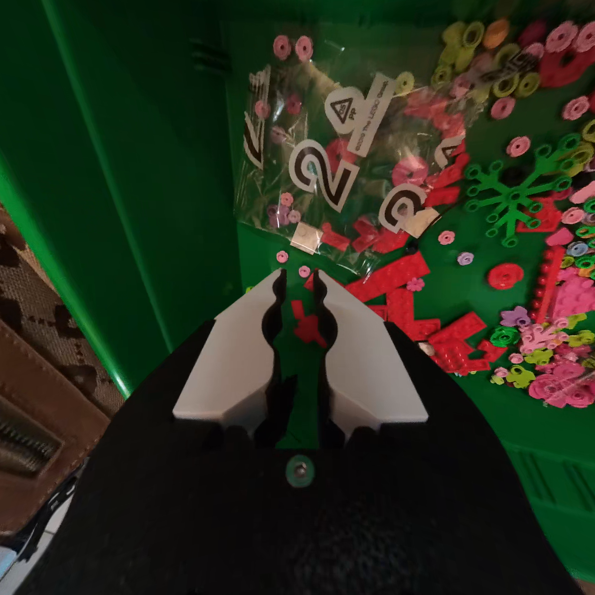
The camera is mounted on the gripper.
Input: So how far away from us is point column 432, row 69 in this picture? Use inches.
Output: About 4.0 in.
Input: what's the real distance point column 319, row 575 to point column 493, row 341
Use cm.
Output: The distance is about 17.9 cm.
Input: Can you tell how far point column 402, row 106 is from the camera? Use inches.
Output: I'd estimate 4.1 in.
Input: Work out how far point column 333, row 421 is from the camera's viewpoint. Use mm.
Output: Around 75 mm.
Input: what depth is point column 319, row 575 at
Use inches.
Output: Looks like 1.5 in.
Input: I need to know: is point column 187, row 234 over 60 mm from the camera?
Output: Yes
